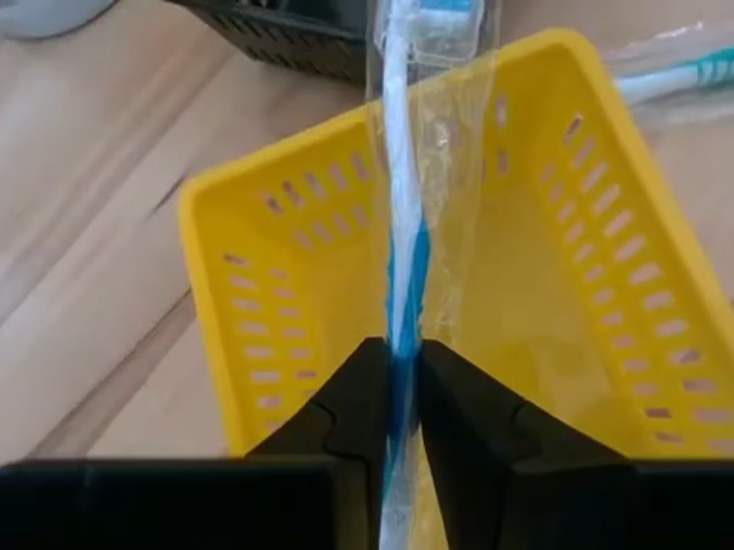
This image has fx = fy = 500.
Query: what depth is the black basket at x=279, y=37 at
Round it.
Result: Roughly 17 centimeters
Query: Looking at this photo, what's the depth of the open yellow basket at x=262, y=275? Round it.
Result: Roughly 16 centimeters
Query: Need depth of the surface at x=467, y=427 from the camera. Round it.
Result: Roughly 7 centimeters
Query: Between the black basket at x=279, y=37 and the open yellow basket at x=262, y=275, how far is it? Round it.
Result: Roughly 9 centimeters
Query: Please report the distance between the lens and the surface at x=328, y=72. Round it.
Result: Roughly 19 centimeters
Query: Give me the range from the camera to the surface at x=519, y=97. Round it.
Result: Roughly 13 centimeters
